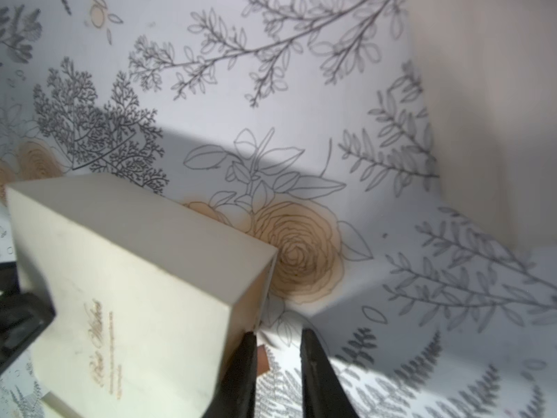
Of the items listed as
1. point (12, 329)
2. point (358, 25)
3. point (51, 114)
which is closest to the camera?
point (358, 25)

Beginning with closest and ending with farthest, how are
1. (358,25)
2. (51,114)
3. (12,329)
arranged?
(358,25), (12,329), (51,114)

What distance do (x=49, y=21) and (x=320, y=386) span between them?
171 millimetres

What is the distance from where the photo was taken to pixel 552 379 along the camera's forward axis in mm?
72

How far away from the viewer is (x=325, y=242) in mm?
85

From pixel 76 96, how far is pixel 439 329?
0.173 meters

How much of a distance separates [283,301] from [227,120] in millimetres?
69

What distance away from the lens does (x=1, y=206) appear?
0.151m

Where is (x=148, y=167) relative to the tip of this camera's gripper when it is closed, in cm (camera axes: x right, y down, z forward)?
(-5.7, -6.9, 0.8)

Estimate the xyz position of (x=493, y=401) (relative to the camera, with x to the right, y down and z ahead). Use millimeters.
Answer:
(72, 60, 79)

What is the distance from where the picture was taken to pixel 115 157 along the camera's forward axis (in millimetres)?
108

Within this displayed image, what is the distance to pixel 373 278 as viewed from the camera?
0.268ft

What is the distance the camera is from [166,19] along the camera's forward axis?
0.279 feet

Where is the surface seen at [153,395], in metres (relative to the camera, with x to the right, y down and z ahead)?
(-0.047, 0.065, 0.086)

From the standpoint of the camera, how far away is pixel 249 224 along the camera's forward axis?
0.304 feet

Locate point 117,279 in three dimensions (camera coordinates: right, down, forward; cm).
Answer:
(-5.4, 2.2, 7.8)

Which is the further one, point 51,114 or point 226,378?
point 51,114

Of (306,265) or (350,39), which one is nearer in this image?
(350,39)

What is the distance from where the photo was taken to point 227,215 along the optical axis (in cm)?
9.5

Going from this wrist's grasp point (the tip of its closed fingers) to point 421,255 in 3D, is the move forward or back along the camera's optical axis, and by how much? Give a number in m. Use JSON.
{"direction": "back", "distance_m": 0.019}

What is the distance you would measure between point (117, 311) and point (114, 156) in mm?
65

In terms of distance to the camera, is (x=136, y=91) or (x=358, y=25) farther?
(x=136, y=91)

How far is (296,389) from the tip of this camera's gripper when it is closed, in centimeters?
2.7

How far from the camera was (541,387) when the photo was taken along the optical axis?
7.3cm

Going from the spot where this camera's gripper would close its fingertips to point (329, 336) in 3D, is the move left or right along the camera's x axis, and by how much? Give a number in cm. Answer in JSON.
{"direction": "right", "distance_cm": 2.1}

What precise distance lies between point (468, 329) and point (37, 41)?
8.11 inches

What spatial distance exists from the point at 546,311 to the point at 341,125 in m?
0.078
